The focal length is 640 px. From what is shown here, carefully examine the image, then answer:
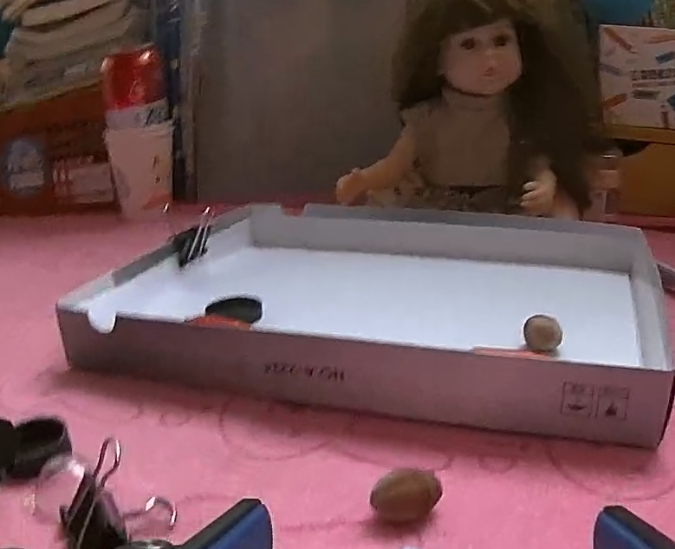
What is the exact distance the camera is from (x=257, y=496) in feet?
0.73

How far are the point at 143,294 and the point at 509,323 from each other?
0.22 metres

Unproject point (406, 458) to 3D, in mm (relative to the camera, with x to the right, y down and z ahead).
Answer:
(26, 70, 239)

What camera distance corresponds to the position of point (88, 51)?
0.67 m

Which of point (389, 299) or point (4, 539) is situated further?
point (389, 299)

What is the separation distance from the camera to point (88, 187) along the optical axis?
73.2 centimetres

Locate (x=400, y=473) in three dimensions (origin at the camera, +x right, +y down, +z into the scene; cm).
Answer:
(2.0, 6.5, 20.5)

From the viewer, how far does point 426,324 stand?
13.89 inches

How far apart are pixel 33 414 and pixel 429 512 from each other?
198 millimetres

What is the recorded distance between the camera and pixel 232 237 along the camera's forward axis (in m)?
0.49

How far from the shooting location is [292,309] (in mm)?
385

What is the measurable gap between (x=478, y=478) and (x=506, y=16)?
0.39 metres

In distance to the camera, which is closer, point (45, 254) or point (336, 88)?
point (45, 254)

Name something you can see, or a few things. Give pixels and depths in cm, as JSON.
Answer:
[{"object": "loose binder clip", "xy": [97, 510], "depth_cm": 19.2}, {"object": "loose nut", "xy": [404, 497], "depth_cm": 19.9}]

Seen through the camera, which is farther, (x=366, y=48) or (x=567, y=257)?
(x=366, y=48)

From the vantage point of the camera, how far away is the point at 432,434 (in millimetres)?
251

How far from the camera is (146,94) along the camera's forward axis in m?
0.62

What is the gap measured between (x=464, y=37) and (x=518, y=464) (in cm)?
36.8
